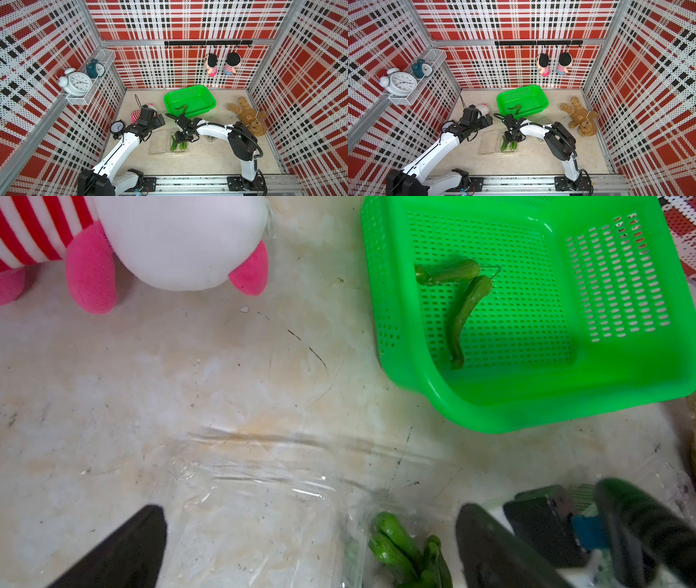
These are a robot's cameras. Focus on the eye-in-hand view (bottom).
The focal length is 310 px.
How far to go forward till I'm level with the green basket at column 529, row 416 in inches? Answer: About 4.3 in.
How far must you still advance to be level with the pink striped plush at column 57, row 196 in inches? Answer: About 4.9 in.
In the end effector's frame, what displacement reaches the peppers at column 400, row 550 in inches? Answer: Right by 2.9 in, then down by 6.1 in, then forward by 3.4 in.
Would you say the green basket at column 529, row 416 is left or right of the gripper? Answer: Right.
For the fingers to point straight at the pink striped plush at column 57, row 196, how much horizontal and vertical travel is needed in inches? Answer: Left by 5.5 in, then up by 3.2 in.
